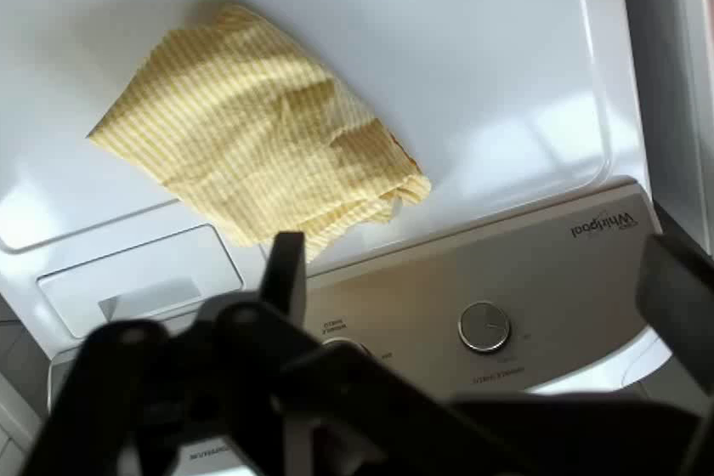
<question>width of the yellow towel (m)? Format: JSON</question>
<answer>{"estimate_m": 0.238}</answer>
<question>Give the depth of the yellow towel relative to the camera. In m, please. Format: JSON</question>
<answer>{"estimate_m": 0.559}</answer>
